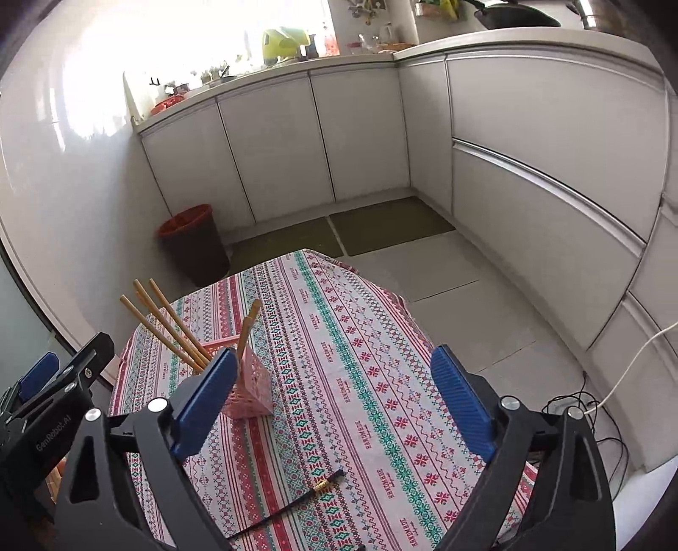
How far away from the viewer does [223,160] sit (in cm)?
98.5

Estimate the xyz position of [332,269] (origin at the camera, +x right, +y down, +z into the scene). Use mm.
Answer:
(-6, -22, 550)

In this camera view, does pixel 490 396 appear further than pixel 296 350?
No

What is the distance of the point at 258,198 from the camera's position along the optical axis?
113.7 centimetres

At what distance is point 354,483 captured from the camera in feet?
0.758

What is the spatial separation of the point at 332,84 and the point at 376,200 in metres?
0.623

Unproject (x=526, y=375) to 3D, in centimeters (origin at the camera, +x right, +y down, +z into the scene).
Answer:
(48.7, 24.1, 49.7)

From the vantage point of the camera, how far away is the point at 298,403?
0.326 meters

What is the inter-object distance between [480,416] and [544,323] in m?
0.792

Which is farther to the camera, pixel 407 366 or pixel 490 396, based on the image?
pixel 407 366

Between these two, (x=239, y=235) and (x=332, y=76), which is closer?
(x=332, y=76)

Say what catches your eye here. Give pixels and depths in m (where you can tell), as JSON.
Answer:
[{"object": "holder", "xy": [250, 390], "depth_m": 0.272}, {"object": "gold band", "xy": [321, 486]}, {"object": "small round table", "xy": [360, 339], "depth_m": 0.392}]

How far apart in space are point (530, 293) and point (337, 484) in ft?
2.432

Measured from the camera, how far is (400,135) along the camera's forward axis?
42.07 inches

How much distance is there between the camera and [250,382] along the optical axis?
280 mm

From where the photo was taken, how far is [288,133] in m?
0.980

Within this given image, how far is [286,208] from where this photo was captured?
1.203 meters

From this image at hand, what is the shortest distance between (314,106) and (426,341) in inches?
40.11
